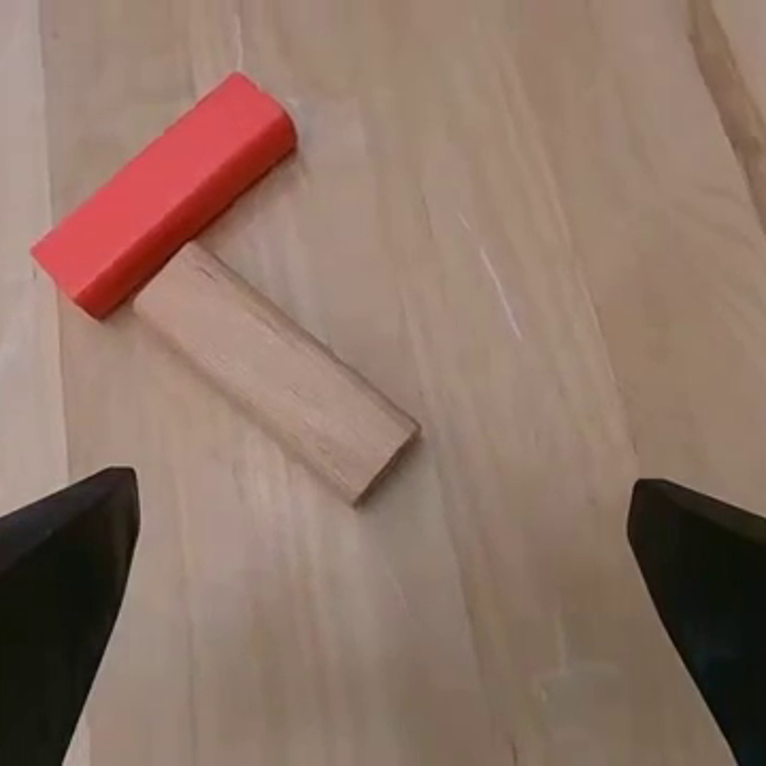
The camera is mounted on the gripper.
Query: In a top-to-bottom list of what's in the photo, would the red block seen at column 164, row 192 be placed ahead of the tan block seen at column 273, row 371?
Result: yes
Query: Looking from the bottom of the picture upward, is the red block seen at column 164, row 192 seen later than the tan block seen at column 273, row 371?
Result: yes
